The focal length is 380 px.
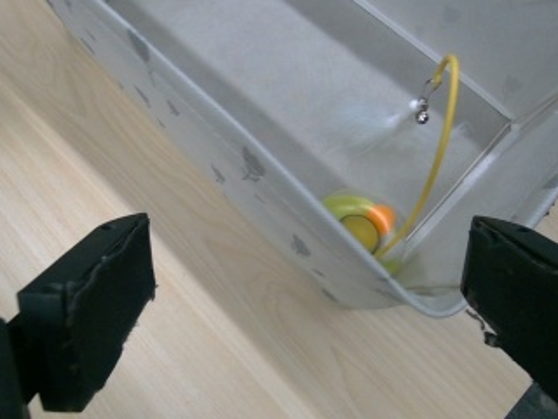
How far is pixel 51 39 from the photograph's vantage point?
0.443 m

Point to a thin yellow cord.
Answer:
(443, 142)

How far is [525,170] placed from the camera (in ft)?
0.819

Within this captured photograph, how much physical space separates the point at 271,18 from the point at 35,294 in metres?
0.448

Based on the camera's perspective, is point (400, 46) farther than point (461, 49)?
Yes

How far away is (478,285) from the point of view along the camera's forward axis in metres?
0.092

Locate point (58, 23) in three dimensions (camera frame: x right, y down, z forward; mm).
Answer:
(-266, -224, 448)

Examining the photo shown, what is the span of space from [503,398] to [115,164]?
17.02 inches

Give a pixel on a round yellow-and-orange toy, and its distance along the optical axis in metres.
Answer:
(360, 224), 0.337 metres

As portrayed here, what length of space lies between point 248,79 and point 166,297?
0.809 ft

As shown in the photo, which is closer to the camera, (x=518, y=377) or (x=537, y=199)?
(x=537, y=199)

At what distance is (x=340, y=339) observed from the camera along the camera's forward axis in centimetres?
34.9

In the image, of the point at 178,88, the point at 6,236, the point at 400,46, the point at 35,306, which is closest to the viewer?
the point at 35,306

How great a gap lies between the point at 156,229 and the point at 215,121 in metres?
0.208

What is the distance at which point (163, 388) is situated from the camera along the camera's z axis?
13.43 inches

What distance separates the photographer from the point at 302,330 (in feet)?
1.154

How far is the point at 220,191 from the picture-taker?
1.252ft

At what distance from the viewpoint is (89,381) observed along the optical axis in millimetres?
67

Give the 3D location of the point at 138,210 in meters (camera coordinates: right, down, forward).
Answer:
(-0.144, 0.001, 0.385)
